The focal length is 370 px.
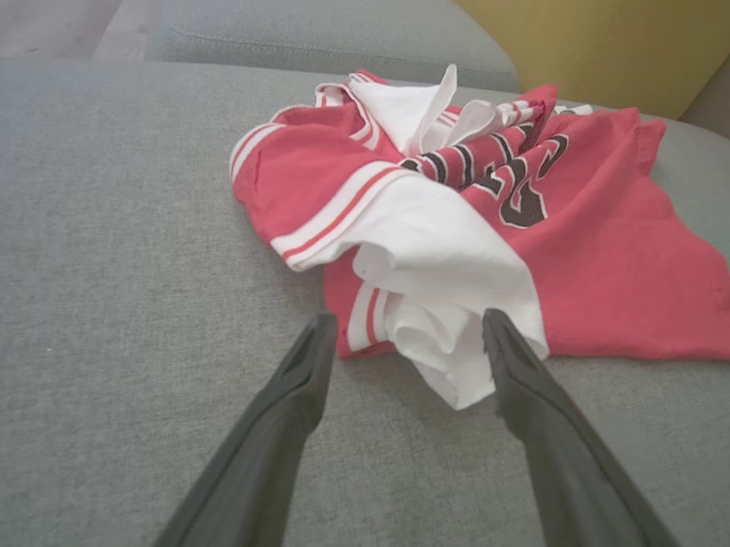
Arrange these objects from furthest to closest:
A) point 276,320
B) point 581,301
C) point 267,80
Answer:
point 267,80 > point 581,301 > point 276,320

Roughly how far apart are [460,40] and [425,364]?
62.6 centimetres

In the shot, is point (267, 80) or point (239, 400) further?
point (267, 80)

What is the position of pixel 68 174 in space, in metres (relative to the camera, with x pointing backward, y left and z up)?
(-0.210, 0.155, 0.052)

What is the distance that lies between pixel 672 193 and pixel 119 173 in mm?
409

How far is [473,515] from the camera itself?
0.133 m

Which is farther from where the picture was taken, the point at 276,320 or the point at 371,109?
the point at 371,109

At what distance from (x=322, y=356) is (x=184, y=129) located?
0.222 m

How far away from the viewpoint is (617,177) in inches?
10.11

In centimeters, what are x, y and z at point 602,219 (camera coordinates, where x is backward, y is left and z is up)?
(-23.6, -16.1, 3.7)

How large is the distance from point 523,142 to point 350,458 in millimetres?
215

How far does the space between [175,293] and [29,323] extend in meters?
0.053

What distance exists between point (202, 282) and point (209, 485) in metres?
0.128

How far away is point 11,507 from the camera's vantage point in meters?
0.118

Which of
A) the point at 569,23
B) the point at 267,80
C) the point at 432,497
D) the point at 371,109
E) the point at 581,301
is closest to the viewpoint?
the point at 432,497

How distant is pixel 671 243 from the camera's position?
0.782 feet

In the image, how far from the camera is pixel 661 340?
184 millimetres

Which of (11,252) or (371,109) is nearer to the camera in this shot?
(11,252)

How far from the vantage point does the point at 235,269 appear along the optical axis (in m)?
0.181

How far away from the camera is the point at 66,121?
244mm

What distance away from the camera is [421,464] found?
5.52 inches

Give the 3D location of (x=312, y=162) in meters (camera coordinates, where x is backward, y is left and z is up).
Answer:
(-0.174, 0.023, 0.050)

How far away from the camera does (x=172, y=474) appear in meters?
0.129
